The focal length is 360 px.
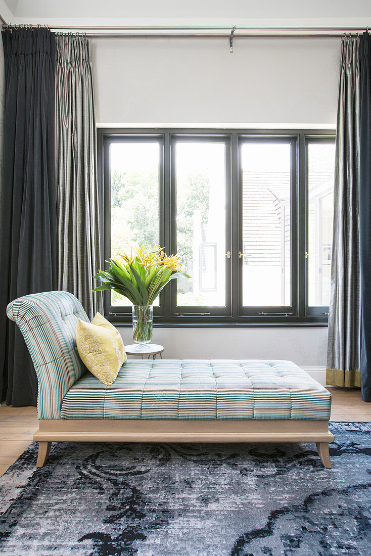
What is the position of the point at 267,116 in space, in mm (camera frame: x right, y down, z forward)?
(680, -1349, 2992)

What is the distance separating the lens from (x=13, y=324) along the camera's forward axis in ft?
8.89

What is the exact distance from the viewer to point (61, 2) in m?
2.83

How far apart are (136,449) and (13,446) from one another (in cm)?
71

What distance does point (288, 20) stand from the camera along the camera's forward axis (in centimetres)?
289

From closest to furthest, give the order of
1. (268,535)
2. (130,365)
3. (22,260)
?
(268,535)
(130,365)
(22,260)

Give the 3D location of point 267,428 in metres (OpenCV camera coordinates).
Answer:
(0.41, 0.76, 1.80)

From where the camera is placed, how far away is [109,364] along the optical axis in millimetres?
1873

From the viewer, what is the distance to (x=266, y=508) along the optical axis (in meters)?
1.47

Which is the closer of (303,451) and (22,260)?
(303,451)

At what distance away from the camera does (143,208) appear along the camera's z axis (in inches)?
124

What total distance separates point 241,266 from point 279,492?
189 cm

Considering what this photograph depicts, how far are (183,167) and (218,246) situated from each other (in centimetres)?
76

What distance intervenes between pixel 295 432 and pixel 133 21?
318 centimetres

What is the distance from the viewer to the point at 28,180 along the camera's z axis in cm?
277

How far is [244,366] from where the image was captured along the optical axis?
220 centimetres

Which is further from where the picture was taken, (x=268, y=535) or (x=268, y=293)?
(x=268, y=293)

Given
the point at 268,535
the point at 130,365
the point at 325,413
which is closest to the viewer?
the point at 268,535

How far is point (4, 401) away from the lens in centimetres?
278

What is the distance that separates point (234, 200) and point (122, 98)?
4.13 feet

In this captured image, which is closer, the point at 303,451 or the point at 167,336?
the point at 303,451

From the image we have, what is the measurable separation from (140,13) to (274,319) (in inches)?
108

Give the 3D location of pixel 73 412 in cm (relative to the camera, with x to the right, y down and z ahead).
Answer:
(-55, 66, 176)
